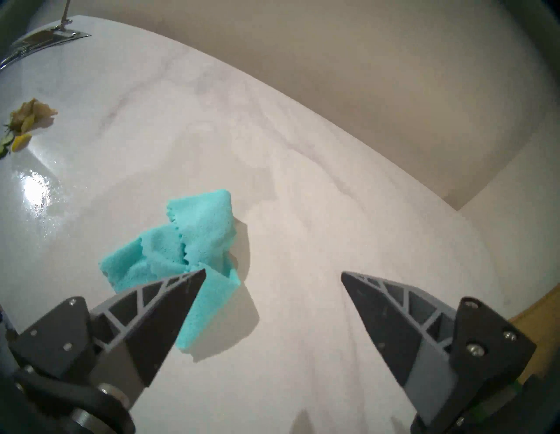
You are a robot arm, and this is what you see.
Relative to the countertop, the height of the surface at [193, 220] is 3.0 cm.
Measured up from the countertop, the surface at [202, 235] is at 3.2 cm.
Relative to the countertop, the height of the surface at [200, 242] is 3.2 cm.
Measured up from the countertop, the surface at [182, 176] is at 0.0 cm.
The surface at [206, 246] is 3.3 cm above the countertop.
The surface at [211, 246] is 3.2 cm above the countertop.
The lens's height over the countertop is 22.3 cm.
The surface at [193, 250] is 3.1 cm above the countertop.
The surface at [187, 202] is 2.2 cm above the countertop.
